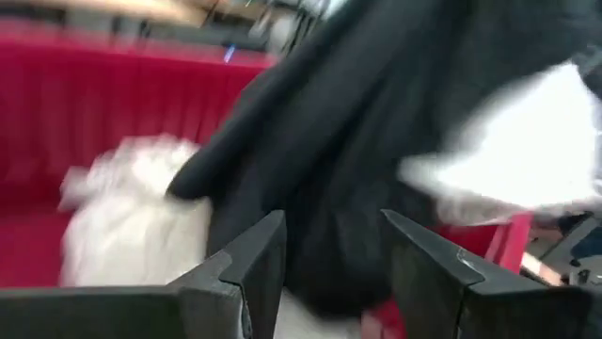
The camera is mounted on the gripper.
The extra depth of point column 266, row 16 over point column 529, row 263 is 2.482 m.
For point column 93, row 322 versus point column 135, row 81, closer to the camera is point column 93, row 322.
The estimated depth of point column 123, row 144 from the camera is 0.380 m.
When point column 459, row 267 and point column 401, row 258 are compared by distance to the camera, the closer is point column 459, row 267.
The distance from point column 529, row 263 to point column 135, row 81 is 0.875 m.
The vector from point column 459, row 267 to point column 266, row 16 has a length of 3.573 m.
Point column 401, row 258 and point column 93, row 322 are 0.073 m apart.
